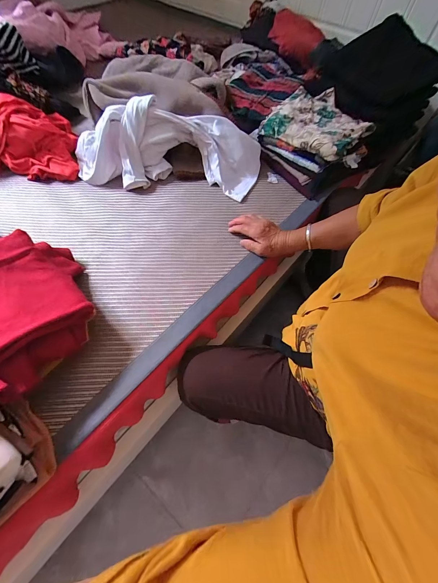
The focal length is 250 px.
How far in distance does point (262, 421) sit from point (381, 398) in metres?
0.337

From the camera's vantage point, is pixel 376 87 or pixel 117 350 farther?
pixel 376 87

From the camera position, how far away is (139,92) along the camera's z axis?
26.24 inches

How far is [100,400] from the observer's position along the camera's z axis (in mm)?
402

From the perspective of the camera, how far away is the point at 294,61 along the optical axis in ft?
2.751

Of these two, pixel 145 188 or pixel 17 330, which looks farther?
pixel 145 188

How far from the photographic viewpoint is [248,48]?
0.868 metres

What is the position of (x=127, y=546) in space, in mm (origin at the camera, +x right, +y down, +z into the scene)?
(-225, 626, 614)

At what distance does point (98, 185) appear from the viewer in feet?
2.196

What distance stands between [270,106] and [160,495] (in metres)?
1.139

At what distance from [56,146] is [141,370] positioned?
0.648 m

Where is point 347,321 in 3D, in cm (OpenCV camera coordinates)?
(13.7, 3.2, 26.7)

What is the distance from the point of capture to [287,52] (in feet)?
2.712

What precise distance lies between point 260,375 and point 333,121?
0.631 metres

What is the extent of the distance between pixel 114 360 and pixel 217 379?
0.597ft

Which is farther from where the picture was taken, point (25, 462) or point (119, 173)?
point (119, 173)

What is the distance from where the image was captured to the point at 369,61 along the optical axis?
2.036 ft

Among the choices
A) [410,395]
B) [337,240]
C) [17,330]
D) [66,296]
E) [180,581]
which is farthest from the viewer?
[337,240]

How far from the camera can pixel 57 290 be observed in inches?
16.23

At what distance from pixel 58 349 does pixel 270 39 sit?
1.114m

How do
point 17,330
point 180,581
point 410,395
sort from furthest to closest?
point 17,330
point 410,395
point 180,581

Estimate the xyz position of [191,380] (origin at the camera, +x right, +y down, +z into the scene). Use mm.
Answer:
(-48, 156, 438)

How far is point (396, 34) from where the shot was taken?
0.595 metres
